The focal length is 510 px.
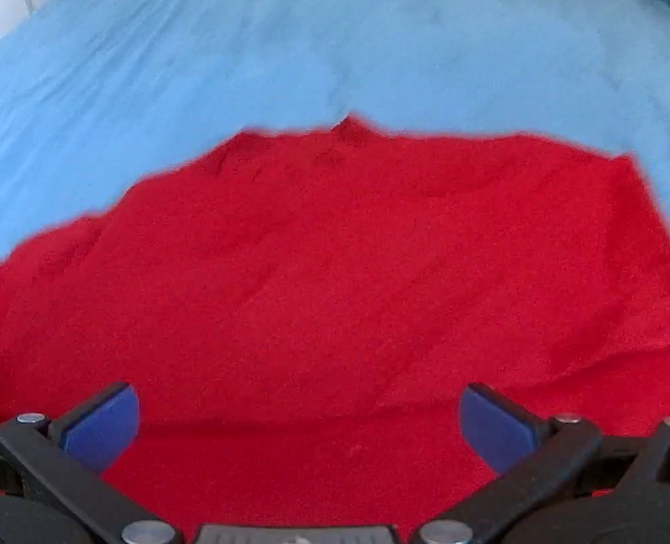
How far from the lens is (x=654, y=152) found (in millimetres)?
357

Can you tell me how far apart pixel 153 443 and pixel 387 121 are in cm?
31.7

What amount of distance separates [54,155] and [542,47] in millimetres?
538

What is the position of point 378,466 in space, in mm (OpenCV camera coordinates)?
(19, 80, 199)

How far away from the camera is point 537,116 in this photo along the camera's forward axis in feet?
1.337

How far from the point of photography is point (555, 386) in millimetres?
218

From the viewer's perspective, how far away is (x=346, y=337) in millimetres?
247

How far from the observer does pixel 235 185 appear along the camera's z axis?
353 mm

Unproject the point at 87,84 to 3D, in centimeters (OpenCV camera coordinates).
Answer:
(-32.0, -25.0, 57.7)

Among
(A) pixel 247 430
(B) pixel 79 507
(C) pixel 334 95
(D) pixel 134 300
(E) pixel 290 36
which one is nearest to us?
(B) pixel 79 507

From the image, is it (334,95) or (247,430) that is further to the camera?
(334,95)

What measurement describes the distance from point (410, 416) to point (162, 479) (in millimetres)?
112

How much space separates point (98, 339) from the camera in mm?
257

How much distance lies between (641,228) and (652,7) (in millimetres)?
510

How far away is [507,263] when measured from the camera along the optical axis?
0.904 feet

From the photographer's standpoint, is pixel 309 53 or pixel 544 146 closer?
pixel 544 146

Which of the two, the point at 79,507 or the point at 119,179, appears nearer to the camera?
the point at 79,507

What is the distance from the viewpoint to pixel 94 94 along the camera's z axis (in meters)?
0.547

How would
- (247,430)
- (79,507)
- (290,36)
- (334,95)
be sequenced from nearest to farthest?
1. (79,507)
2. (247,430)
3. (334,95)
4. (290,36)

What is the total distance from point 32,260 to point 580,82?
51.5cm

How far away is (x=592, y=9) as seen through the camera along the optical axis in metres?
0.561

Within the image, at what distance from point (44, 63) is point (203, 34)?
0.940ft

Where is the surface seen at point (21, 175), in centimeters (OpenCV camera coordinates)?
(-30.2, -9.7, 42.0)
